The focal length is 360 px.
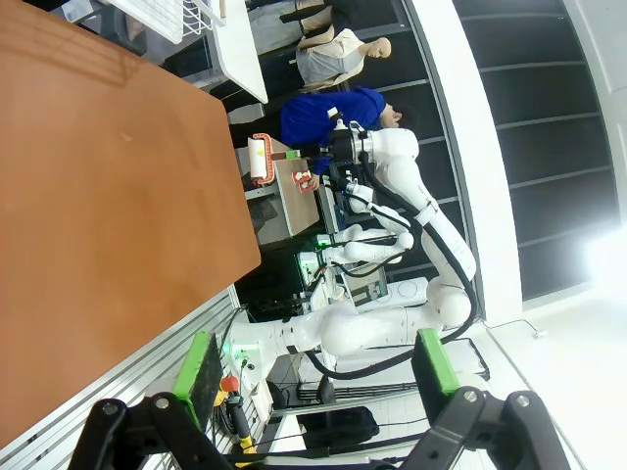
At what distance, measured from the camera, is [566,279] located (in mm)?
3612

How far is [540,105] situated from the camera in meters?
3.230

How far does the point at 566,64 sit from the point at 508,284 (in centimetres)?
276.3

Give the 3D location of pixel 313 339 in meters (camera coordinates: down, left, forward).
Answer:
(0.276, 0.001, 0.966)

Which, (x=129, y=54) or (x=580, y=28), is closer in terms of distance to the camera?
(x=129, y=54)

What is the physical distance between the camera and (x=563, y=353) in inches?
106.38

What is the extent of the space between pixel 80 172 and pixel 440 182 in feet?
12.067

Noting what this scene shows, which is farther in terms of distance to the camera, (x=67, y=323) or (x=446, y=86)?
(x=446, y=86)

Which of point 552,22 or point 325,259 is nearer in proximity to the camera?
point 325,259

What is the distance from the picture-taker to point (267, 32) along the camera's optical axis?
97.89 inches

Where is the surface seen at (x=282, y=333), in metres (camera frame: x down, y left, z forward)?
(0.269, 0.088, 1.002)

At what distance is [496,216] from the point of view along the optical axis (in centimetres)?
351.5

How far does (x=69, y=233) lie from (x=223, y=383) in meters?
0.529

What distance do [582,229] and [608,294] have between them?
34.65 inches

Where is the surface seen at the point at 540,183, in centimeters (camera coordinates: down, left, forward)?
(-64.2, -257.2, 342.4)

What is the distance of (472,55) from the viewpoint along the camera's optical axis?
126.97 inches

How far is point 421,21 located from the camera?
3174 mm

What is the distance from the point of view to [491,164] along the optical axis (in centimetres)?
340.6

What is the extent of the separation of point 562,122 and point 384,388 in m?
3.517

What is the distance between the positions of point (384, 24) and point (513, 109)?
66.55 inches

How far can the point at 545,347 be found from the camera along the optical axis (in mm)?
2939

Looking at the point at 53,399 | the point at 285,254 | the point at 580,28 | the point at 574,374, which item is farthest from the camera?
the point at 580,28

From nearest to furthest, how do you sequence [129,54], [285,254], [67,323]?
[67,323], [129,54], [285,254]
